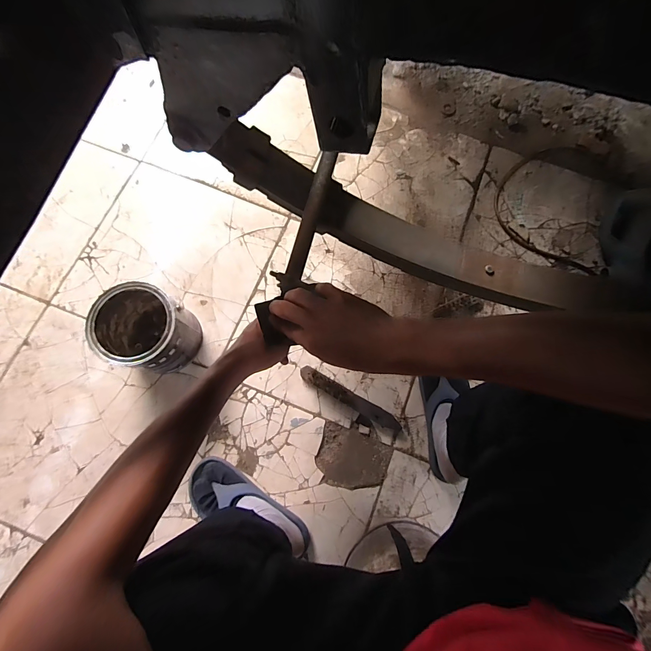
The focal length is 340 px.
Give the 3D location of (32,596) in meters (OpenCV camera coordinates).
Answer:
(-0.179, 0.165, 0.205)

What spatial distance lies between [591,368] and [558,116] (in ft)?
3.075

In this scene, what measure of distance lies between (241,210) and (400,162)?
41.9 cm

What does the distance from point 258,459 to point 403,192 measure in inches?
27.54

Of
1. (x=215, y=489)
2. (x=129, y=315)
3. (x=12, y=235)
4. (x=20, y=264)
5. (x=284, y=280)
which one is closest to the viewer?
(x=12, y=235)

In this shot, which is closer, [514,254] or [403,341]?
[403,341]

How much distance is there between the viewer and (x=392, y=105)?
0.899 m

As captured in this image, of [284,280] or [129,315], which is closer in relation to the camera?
[284,280]

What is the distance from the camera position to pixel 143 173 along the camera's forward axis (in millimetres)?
826

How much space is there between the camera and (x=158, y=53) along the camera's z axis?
0.920 feet

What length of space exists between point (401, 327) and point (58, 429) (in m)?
0.716

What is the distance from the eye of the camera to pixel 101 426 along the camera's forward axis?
0.678 metres

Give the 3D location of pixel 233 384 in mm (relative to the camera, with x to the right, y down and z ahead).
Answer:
(-108, 68, 394)

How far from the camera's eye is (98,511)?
0.244 meters

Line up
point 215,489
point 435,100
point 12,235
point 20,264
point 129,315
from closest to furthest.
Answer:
1. point 12,235
2. point 215,489
3. point 129,315
4. point 20,264
5. point 435,100

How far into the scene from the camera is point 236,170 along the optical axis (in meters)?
0.422

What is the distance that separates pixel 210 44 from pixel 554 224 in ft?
2.797

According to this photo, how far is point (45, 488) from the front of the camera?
62.5 centimetres

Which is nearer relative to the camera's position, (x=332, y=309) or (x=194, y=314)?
(x=332, y=309)

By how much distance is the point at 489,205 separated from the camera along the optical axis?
84.0cm

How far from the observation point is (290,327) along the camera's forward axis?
1.257 ft

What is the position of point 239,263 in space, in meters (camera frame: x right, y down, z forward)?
(-0.201, -0.146, 0.788)

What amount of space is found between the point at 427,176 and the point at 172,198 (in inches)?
24.94
